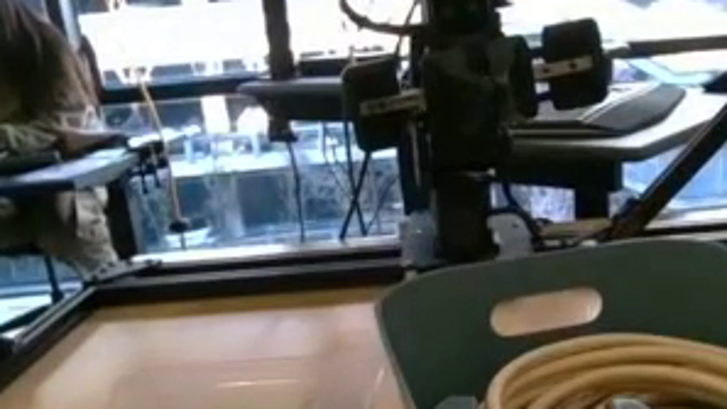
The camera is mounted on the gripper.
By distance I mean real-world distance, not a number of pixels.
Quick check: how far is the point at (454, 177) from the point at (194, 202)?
260.4 centimetres
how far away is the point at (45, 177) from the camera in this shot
215.4 centimetres
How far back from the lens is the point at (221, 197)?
322.6 centimetres
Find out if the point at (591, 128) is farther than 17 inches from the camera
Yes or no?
yes
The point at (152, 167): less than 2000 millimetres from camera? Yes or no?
no
